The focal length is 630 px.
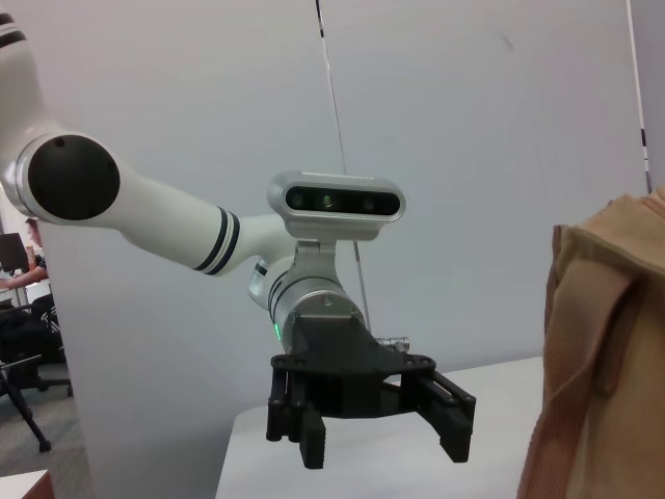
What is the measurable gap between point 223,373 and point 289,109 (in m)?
0.365

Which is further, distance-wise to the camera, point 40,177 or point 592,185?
point 592,185

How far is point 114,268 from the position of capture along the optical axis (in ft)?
2.707

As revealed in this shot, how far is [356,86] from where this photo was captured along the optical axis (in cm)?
83.9

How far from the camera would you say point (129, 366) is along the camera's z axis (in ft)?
2.758

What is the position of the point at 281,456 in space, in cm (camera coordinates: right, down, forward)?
(-6.2, 22.0, 67.5)

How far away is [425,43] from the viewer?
2.758ft

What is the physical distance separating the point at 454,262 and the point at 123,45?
521mm

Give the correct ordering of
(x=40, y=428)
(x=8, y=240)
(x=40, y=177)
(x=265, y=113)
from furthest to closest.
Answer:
(x=8, y=240)
(x=40, y=428)
(x=265, y=113)
(x=40, y=177)

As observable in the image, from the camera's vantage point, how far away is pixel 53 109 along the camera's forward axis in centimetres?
79.9

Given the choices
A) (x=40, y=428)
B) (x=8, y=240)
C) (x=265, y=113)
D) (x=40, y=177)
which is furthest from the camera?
(x=8, y=240)

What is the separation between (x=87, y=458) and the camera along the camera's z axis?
84.4 centimetres

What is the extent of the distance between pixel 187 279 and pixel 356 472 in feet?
1.179

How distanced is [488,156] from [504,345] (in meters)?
0.268

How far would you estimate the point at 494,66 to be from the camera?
852mm

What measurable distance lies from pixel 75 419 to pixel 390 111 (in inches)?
122.18

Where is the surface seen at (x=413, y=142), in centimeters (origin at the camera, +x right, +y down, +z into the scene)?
(10.0, -14.7, 85.4)

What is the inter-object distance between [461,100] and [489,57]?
6.7 cm

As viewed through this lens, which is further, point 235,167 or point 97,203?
point 235,167

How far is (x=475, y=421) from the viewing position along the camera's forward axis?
690 millimetres

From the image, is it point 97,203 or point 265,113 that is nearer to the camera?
point 97,203

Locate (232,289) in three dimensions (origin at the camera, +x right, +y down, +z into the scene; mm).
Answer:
(-144, 52, 844)

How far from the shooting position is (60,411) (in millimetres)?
3545
